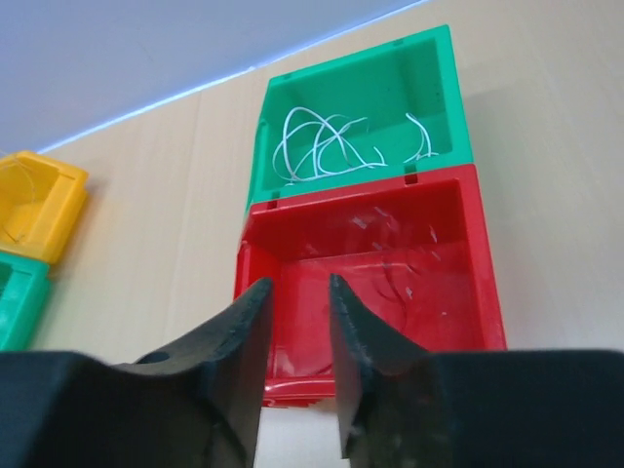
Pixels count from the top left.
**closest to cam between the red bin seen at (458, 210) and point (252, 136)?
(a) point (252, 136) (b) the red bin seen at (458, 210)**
b

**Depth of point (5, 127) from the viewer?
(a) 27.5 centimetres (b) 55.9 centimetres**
b

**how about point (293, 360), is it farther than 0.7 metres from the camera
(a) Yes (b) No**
b

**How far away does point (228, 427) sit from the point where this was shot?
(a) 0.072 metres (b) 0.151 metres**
a

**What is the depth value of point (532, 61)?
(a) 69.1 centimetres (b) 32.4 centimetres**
b

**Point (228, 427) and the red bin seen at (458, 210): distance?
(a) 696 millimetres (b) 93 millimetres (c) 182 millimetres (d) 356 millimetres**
c

